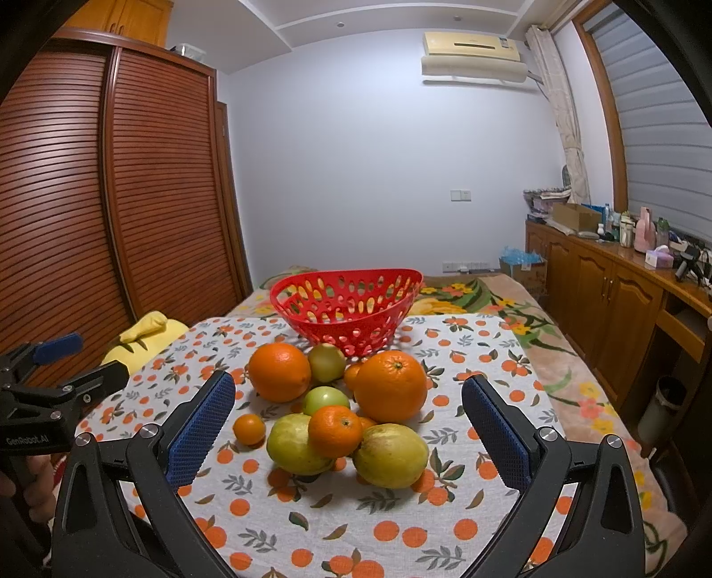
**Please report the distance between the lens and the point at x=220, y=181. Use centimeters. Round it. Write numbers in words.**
one hundred twenty-eight centimetres

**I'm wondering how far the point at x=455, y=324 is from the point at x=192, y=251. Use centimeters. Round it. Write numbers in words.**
one hundred seventeen centimetres

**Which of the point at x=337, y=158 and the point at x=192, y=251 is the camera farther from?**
the point at x=337, y=158

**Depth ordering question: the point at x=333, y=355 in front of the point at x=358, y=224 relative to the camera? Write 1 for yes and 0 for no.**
1

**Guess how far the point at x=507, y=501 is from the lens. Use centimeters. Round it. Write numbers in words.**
sixteen centimetres

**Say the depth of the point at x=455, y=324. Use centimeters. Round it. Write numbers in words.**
forty-seven centimetres

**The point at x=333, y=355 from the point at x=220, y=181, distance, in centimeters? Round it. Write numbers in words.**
one hundred thirty-five centimetres

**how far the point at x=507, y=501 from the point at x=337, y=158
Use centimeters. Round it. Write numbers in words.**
two hundred thirty-one centimetres

